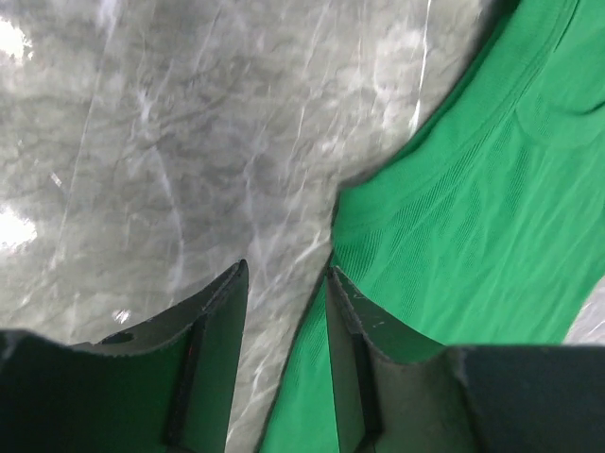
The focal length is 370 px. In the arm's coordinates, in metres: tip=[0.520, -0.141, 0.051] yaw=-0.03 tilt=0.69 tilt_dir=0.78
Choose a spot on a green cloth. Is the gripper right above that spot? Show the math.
Green cloth: pixel (474, 238)
Where the gripper would land: (255, 242)
Offset right in the image: about 0.156 m
Offset up in the image: about -0.028 m
Image right, in the arm's axes = (cos(yaw), sin(yaw)) = (cos(-0.03), sin(-0.03)) = (1.000, -0.030)
Image up, in the arm's axes = (-sin(yaw), cos(yaw)) = (0.030, 1.000)
Move = offset right * image right + offset up * image up = 0.156 * (1.000, -0.030) + (-0.028) * (0.030, 1.000) = (0.155, -0.033) m
New position = tip + move = (0.520, -0.141) + (0.155, -0.033) = (0.675, -0.174) m
Distance to move = sqrt(0.155^2 + (-0.033)^2) = 0.158 m
Lined up (within 0.02 m)? 0.158 >= 0.02, so no
